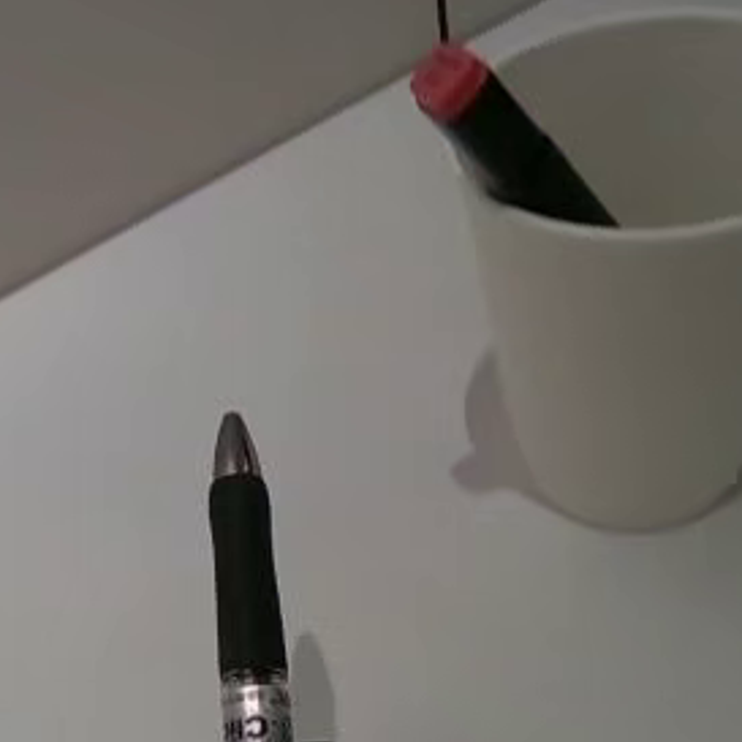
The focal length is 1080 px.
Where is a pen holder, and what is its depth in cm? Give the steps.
Position in the image: (718, 126)
Endpoints: (538, 485), (721, 11)
Size in pixels = √((721 - 538)² + (485 - 11)²) = 508 px
Actual size ≈ 13.4 cm
Depth = focal length · actual size / size in pixels = 1080 · 13.4 / 508 = 28.5 cm
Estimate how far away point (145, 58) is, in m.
0.431
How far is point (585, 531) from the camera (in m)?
0.307
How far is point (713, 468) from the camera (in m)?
0.290
